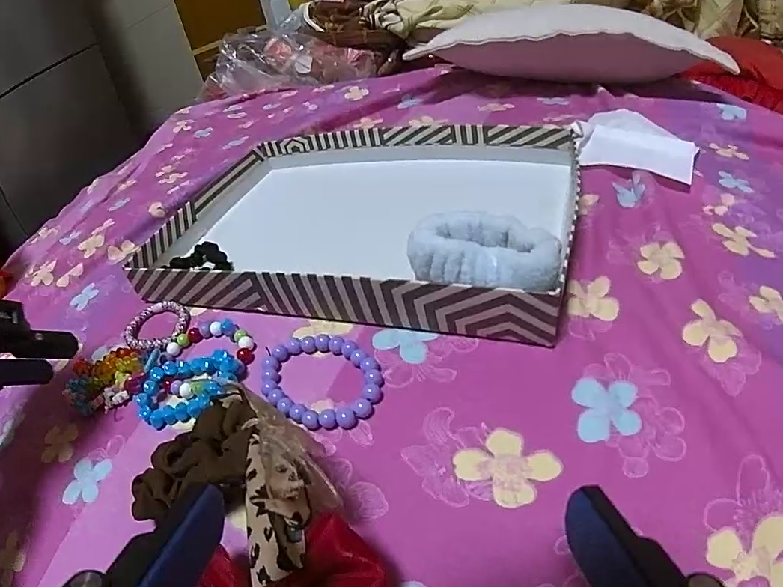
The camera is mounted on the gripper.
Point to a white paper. (635, 145)
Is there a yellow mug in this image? No
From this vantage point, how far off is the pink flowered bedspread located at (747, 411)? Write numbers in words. Seventeen centimetres
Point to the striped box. (412, 306)
